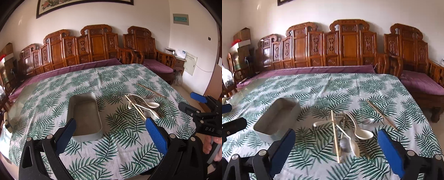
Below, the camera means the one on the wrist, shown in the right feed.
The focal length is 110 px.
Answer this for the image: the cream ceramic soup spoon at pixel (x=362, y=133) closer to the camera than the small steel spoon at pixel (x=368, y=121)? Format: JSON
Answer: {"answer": true}
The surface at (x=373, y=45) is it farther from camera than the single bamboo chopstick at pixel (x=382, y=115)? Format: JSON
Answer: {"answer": true}
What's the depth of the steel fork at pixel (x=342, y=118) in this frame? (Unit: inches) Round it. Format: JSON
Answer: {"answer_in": 16}
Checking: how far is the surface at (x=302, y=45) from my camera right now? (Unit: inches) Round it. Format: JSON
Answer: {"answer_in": 58}
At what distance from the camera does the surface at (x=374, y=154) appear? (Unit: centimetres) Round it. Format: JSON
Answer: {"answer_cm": 25}
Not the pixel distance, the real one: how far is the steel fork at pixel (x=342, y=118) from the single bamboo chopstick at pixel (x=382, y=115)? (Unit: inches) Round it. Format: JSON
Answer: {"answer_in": 6}
